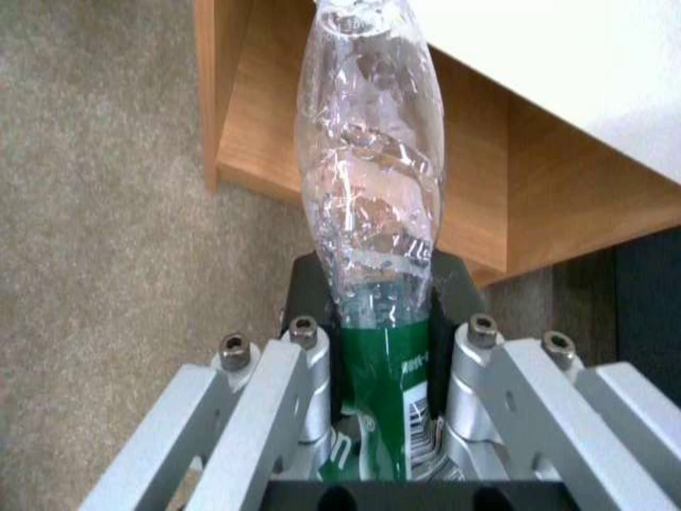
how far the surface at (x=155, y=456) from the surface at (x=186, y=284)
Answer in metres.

0.368 m

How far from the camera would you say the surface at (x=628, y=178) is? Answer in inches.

12.9 in

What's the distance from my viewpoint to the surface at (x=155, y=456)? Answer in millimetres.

61 mm

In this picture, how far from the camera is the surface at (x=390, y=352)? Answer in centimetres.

9.9 cm

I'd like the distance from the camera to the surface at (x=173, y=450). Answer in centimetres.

6.3 cm

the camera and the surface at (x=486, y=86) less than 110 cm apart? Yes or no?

Yes

